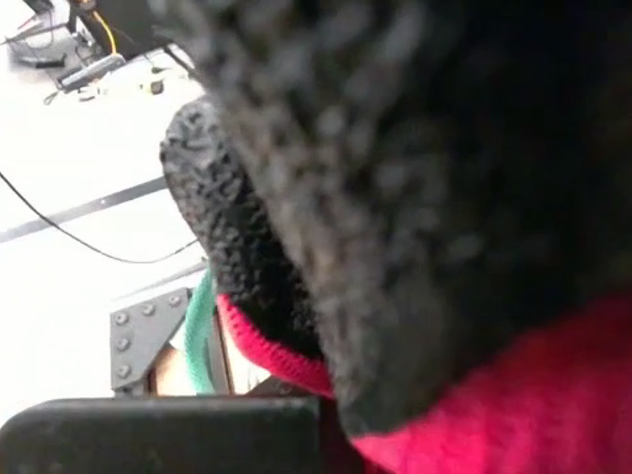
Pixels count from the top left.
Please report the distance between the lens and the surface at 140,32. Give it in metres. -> 2.025 metres
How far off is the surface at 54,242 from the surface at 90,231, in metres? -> 0.133 metres
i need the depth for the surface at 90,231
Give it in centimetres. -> 161.3 centimetres
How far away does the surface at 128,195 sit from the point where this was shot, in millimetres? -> 1665 millimetres
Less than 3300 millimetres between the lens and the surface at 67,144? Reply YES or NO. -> YES
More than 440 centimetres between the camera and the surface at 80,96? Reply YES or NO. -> NO
